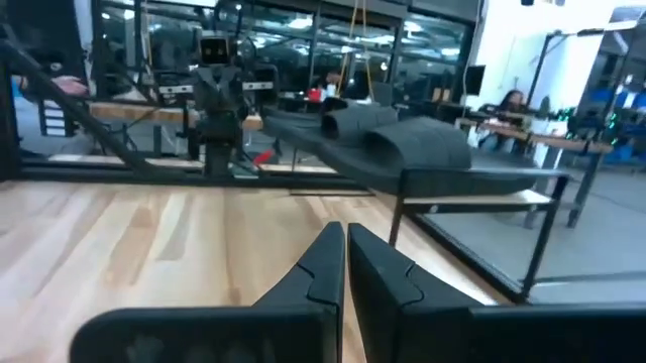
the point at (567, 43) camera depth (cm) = 353.7
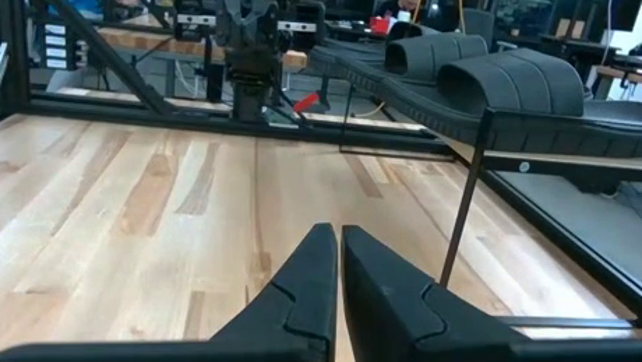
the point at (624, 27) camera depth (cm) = 364.2
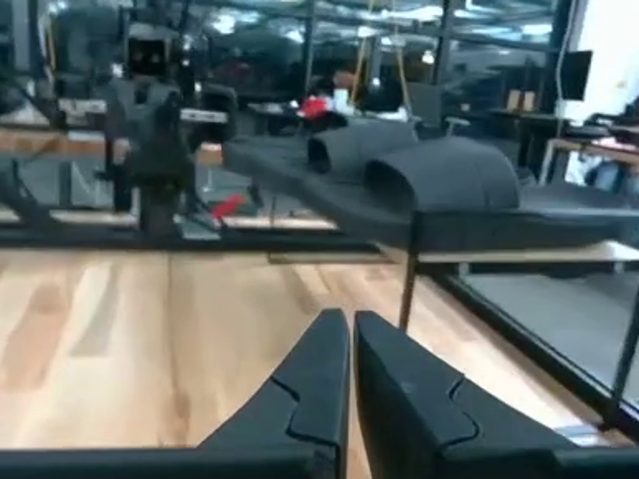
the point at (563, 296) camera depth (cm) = 320.5
